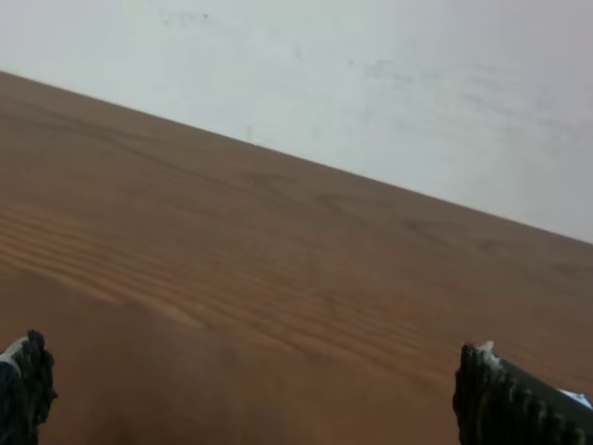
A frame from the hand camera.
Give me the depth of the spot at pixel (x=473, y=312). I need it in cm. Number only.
43.9

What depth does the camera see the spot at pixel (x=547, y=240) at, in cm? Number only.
63.5

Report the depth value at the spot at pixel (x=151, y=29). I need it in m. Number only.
0.545

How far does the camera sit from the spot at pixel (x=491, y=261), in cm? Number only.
53.6

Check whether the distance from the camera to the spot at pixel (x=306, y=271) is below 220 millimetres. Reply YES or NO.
NO

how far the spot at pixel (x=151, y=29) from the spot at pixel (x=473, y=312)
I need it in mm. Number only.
497

